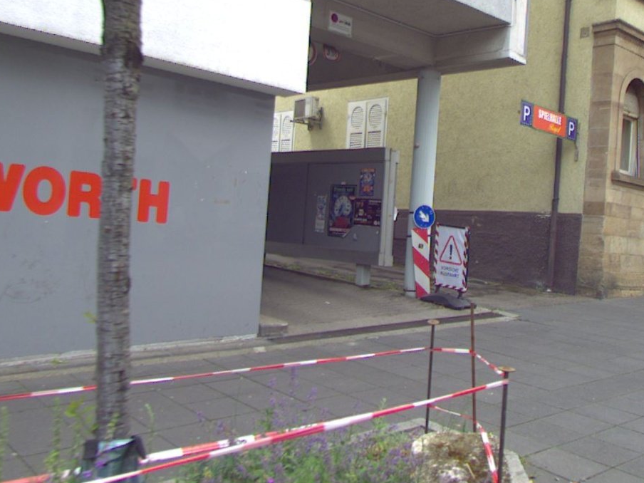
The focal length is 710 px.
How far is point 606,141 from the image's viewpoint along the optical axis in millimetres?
11955

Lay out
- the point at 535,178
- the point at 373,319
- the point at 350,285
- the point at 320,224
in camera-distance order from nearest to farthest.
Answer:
the point at 373,319 < the point at 350,285 < the point at 320,224 < the point at 535,178

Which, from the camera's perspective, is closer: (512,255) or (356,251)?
(356,251)

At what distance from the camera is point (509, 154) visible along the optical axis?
13.5 m

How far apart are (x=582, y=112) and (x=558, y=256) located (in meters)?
2.47

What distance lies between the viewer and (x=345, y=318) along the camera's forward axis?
336 inches

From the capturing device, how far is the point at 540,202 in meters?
12.9

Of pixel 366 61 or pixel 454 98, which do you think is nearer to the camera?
pixel 366 61

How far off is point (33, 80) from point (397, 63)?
6310mm

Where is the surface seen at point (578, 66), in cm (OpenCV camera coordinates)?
(458, -300, 1238)

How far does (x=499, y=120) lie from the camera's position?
1364cm

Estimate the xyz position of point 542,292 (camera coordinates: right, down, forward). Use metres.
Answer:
(3.73, 0.82, 11.89)

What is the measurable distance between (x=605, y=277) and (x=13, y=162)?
953 centimetres

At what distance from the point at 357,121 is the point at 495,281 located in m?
5.61

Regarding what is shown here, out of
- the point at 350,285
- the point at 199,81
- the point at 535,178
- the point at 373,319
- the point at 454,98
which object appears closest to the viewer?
the point at 199,81

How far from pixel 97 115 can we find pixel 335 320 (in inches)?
141

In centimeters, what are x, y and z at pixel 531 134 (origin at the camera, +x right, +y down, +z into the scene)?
(393, -192, 1309)

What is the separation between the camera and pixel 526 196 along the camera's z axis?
43.1 ft

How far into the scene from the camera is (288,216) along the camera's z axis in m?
12.6

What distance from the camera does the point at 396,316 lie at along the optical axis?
29.1ft

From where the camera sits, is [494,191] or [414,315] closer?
[414,315]

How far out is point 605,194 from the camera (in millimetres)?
11958

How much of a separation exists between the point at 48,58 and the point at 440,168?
32.9ft
